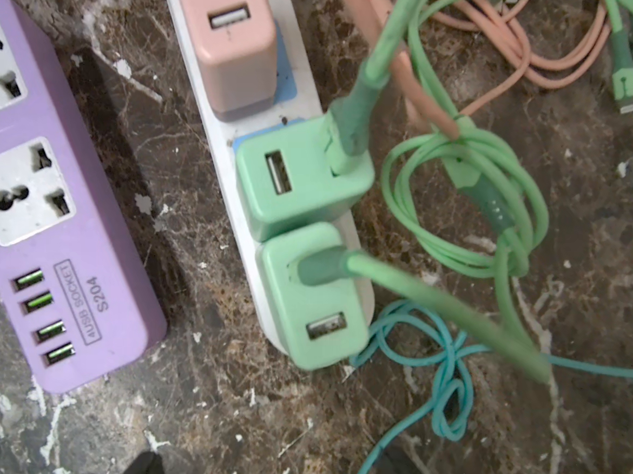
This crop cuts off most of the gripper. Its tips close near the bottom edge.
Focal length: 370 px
Q: Gripper needs to face the purple power strip @ x=74, y=288. What's the shift across and up/down? [cm]
A: left by 7.9 and up by 1.1
Q: how far to the white power strip @ x=294, y=106 from the fingertips
[cm] Number only.
A: 12.9
Q: How far should I advance the hand so its fingertips are level with the plug @ x=225, y=6? [cm] Number only.
A: 6.7
Q: Gripper-to-plug @ x=225, y=6 alignment offset, please. [cm]
A: left by 1.2 and up by 10.2
Q: How far in the gripper's pointing direction does the purple power strip @ x=74, y=288 lie beyond the fingertips? [cm] Number only.
A: 6.8
